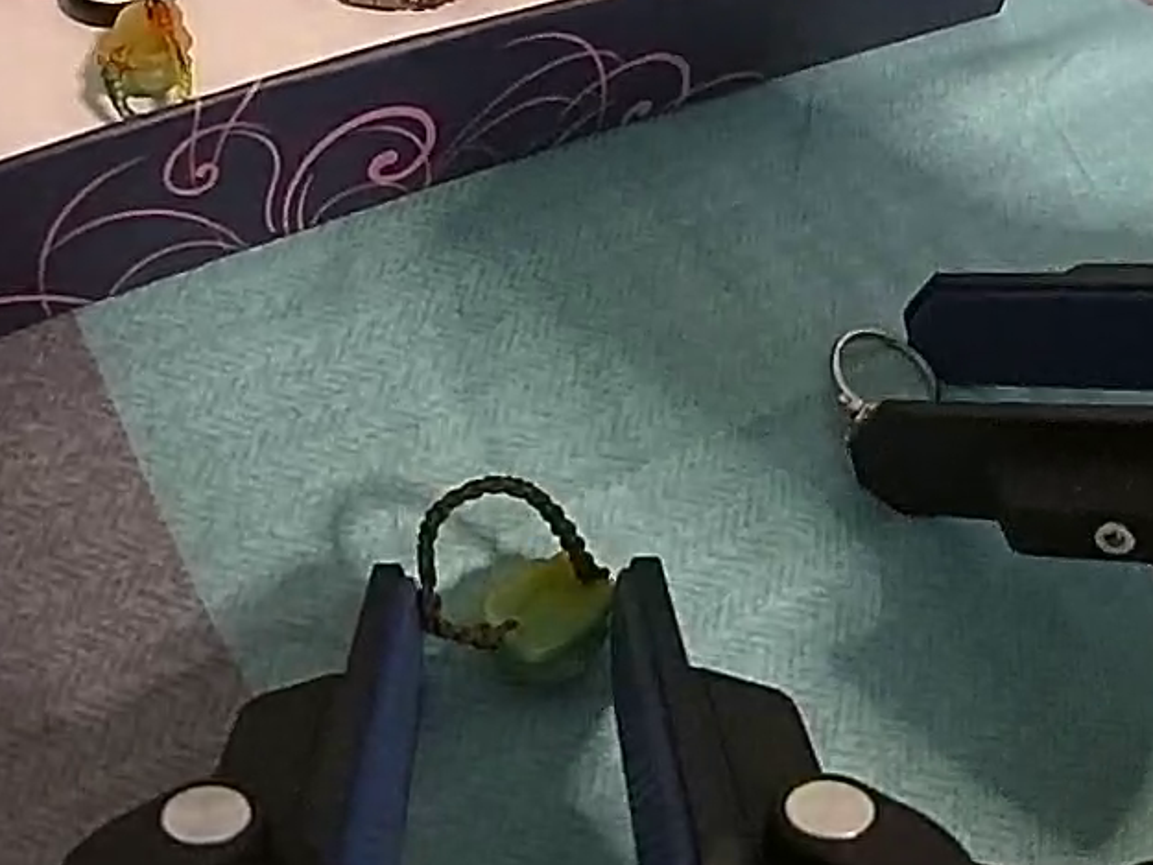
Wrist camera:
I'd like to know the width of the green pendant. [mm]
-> 13 mm
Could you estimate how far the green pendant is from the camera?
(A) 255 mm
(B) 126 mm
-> (B) 126 mm
